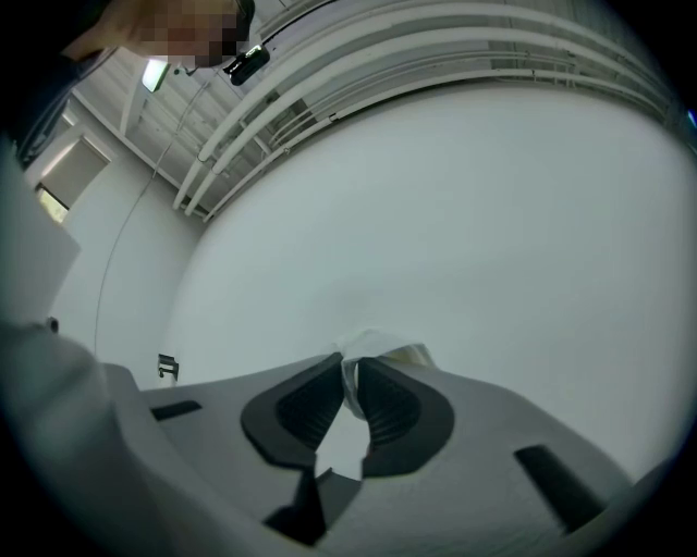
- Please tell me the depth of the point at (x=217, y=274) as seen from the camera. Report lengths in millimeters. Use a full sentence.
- The point at (x=217, y=274) lies at roughly 661 millimeters from the camera.
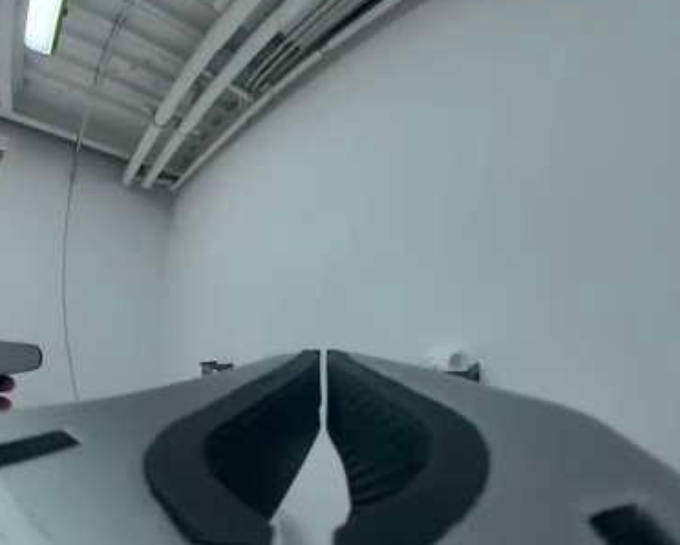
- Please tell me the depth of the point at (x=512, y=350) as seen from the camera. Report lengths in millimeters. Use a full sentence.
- The point at (x=512, y=350) lies at roughly 614 millimeters from the camera.
